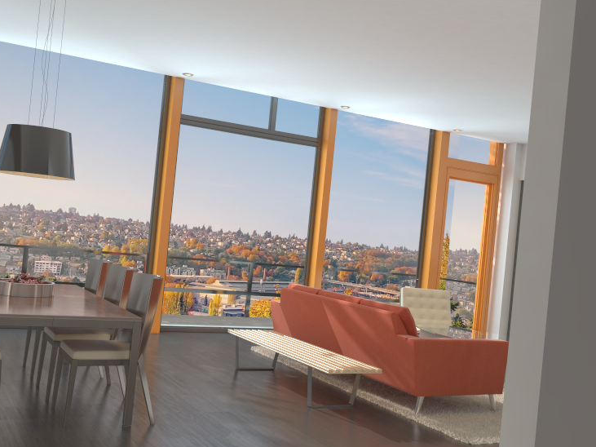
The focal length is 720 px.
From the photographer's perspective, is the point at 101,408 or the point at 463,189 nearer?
the point at 101,408

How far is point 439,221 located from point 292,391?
5349 millimetres

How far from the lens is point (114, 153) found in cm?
882

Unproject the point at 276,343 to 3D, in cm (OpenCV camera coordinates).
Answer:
(-19, 109, 653)

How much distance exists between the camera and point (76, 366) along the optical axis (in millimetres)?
4622

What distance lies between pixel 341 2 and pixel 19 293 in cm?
321

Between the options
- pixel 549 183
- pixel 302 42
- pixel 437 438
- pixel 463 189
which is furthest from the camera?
pixel 463 189

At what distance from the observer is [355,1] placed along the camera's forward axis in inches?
216

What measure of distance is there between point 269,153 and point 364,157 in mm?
1511

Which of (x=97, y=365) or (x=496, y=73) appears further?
(x=496, y=73)

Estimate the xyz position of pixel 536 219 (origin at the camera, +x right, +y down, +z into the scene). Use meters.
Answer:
(1.12, -0.02, 3.35)

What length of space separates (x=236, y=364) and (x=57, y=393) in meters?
2.28

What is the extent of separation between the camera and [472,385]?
5833mm

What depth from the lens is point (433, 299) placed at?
9.29 metres

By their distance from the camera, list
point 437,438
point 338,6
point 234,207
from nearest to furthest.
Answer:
point 437,438 → point 338,6 → point 234,207

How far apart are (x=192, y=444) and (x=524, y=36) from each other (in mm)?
4076

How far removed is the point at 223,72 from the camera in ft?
27.5

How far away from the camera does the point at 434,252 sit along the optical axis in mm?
10865

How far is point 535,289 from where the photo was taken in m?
3.31

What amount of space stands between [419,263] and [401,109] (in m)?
2.59

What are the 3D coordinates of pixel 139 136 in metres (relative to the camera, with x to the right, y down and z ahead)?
(-1.93, -1.06, 8.95)

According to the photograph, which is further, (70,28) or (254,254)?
(254,254)

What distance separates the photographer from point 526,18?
5438mm
